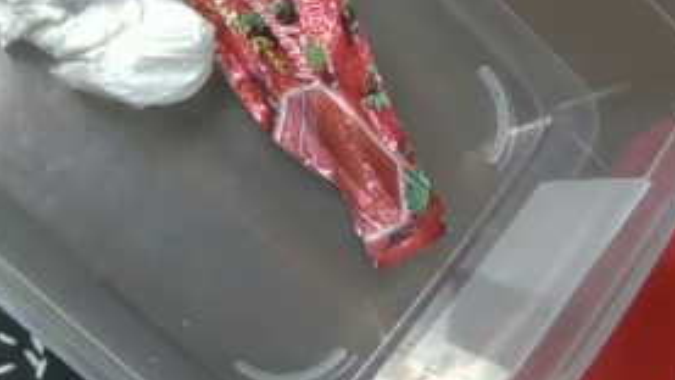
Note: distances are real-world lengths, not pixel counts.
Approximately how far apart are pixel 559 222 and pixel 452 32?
0.095 metres

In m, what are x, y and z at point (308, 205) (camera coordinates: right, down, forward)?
(-0.010, 0.005, 0.290)

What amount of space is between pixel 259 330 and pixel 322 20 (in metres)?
0.111

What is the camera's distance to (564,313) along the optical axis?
0.684 feet

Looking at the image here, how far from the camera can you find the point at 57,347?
17.0 cm

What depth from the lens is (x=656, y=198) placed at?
0.698ft

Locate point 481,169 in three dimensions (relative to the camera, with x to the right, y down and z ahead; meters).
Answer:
(0.056, -0.008, 0.307)

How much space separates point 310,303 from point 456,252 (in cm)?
5.8

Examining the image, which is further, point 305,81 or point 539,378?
point 305,81

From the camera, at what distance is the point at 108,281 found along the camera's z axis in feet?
0.896

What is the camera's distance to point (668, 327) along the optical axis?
320 millimetres

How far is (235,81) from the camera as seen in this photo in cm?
27.8

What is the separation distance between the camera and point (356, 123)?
0.917 feet

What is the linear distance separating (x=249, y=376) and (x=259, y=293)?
2.8 cm

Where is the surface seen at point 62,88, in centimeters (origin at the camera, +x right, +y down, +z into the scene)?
(-9.4, -3.5, 27.5)

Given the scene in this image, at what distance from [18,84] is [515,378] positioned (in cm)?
18.8

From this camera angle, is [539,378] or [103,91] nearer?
[539,378]

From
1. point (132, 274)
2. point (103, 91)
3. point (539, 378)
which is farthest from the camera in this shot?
point (132, 274)

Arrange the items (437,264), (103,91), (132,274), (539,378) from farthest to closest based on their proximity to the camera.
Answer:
(437,264)
(132,274)
(103,91)
(539,378)

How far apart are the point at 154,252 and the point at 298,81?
0.251ft

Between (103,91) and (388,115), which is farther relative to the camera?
(388,115)

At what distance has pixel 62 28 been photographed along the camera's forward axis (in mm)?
254

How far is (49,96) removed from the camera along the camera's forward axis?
10.81 inches
